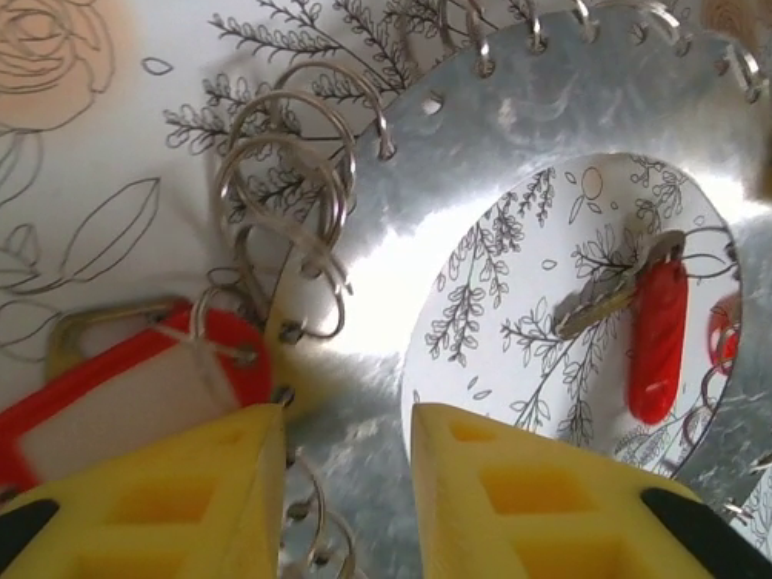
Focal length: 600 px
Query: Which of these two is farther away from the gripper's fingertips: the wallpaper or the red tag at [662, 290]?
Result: red tag
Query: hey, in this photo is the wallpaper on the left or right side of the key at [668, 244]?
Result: left
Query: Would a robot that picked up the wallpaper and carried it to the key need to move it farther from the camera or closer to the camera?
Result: farther
